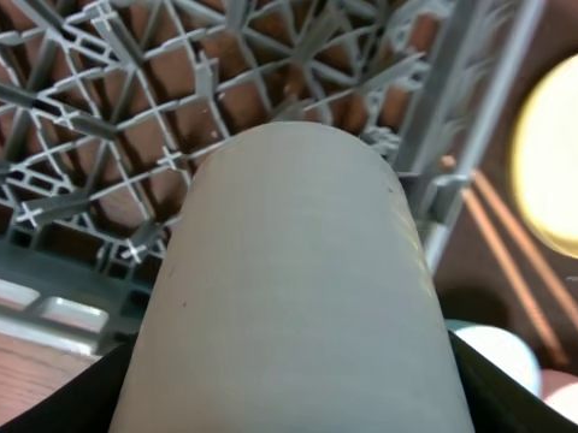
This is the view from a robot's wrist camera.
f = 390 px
How far does the point at <458, 93> sit from the point at <376, 399> in centimetres? Return JSON.
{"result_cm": 24.9}
What's the camera's distance to the point at <458, 93> in centimetres? Return JSON.
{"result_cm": 25.9}
In terms of depth, which comes first from the camera: the point at <376, 399> or the point at <195, 213>? Return JSON.
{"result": "point at <376, 399>"}
Quick one: depth of the point at <213, 178> in centimetres? Return JSON.
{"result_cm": 9.7}
Under 10 centimetres from the camera, the point at <87, 167>? Return JSON.
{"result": false}
How far is it from the point at <213, 178> over to the point at <195, 213> in centimetres? Return JSON.
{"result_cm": 1.1}
